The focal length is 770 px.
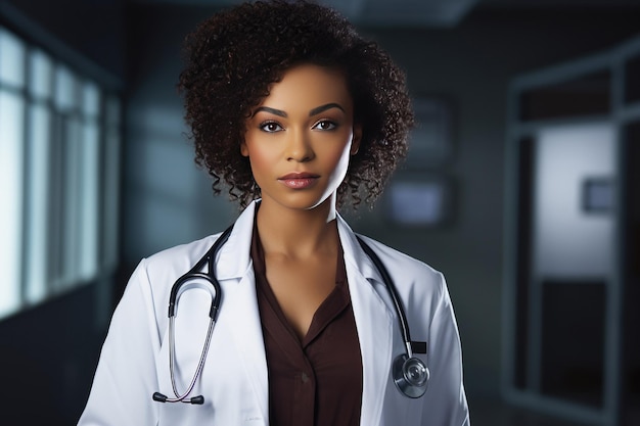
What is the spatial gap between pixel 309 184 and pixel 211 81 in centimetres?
24

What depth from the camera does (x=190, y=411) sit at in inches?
44.6

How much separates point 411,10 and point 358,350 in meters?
4.43

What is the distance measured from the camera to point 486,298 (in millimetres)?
5742

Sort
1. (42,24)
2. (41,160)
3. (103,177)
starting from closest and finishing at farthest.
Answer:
(42,24)
(41,160)
(103,177)

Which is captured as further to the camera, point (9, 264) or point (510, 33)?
point (510, 33)

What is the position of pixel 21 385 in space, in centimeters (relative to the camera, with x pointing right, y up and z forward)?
(-132, -77, 344)

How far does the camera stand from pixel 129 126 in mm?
5695

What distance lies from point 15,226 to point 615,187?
3.11 meters

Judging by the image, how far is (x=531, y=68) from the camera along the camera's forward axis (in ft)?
18.9

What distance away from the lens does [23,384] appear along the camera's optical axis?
346 centimetres

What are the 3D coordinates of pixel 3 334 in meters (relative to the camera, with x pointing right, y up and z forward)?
(-1.31, -0.50, 3.20)

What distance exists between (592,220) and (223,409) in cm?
444

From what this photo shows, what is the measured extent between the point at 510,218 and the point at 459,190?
47 cm

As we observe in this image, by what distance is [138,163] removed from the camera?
224 inches

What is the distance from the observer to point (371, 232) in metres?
5.73

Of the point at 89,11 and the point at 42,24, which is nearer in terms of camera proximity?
the point at 42,24

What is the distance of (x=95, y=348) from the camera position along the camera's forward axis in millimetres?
5129

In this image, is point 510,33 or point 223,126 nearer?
point 223,126

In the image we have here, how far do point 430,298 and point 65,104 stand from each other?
3.84 meters

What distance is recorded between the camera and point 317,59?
1.17 meters

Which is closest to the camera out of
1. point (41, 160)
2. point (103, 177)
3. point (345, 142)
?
point (345, 142)

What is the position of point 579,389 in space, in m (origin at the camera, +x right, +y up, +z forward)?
(1.82, -1.24, 5.45)
